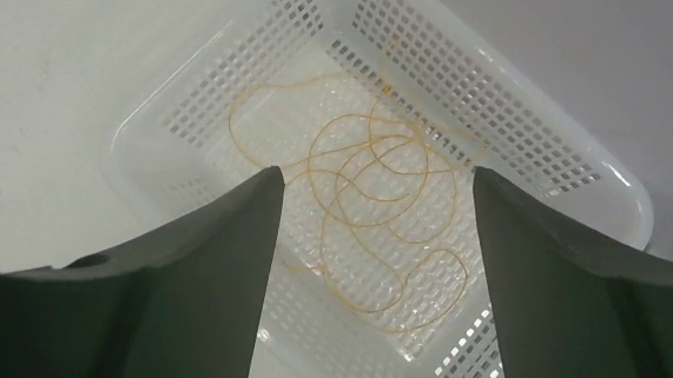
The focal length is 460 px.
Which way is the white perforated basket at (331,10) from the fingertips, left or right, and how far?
Close to 1.7 in left.
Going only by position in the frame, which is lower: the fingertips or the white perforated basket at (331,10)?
The fingertips are lower in the frame.
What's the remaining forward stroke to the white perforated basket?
The white perforated basket: 10.7 in.
